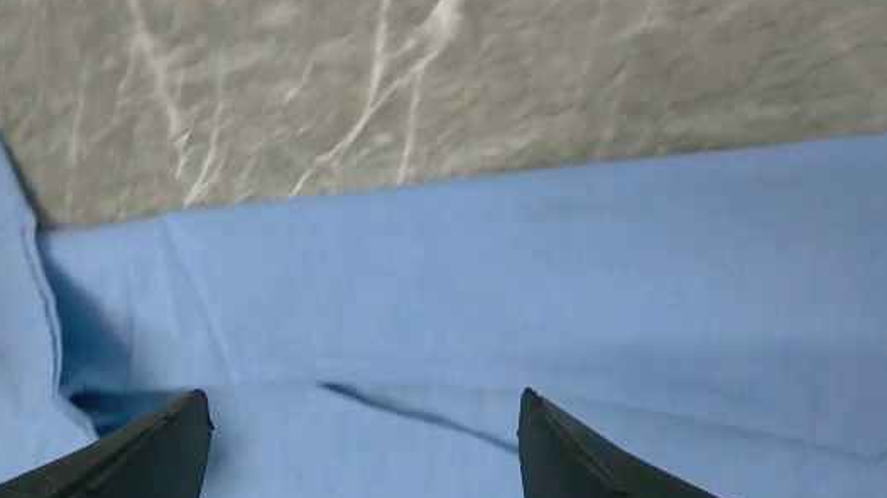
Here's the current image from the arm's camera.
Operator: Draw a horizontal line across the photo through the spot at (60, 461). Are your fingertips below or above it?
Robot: above
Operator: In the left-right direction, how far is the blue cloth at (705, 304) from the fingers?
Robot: right by 12.6 cm
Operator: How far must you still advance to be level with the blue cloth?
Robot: roughly 8.7 cm
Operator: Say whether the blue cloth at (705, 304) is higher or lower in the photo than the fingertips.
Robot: higher
